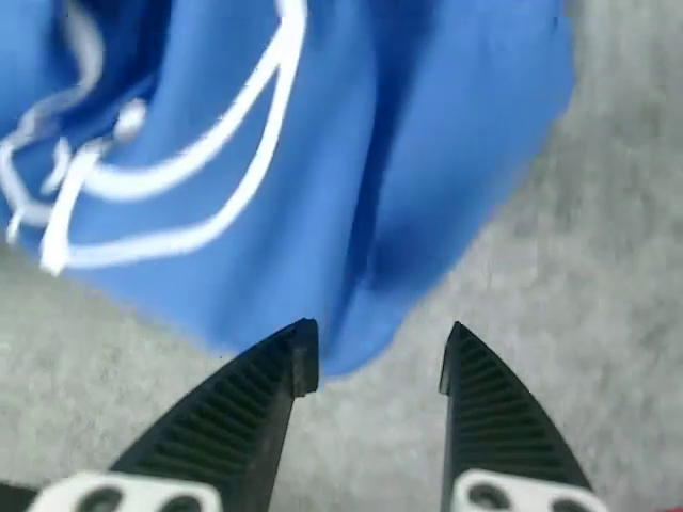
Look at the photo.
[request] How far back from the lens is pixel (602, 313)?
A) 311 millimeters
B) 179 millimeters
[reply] B
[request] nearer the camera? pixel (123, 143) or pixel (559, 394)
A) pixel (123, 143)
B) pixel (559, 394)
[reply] A
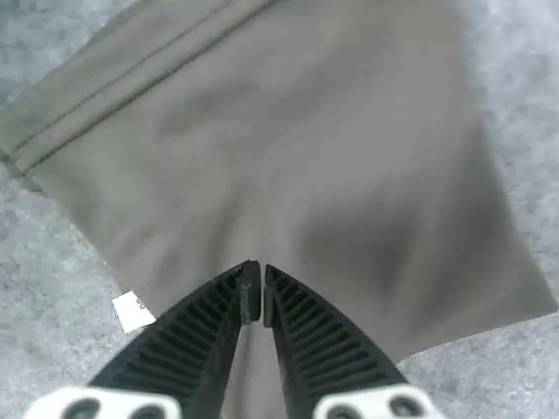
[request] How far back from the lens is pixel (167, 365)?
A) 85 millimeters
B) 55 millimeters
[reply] A
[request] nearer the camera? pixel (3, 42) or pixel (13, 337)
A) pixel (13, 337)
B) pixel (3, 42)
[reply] B
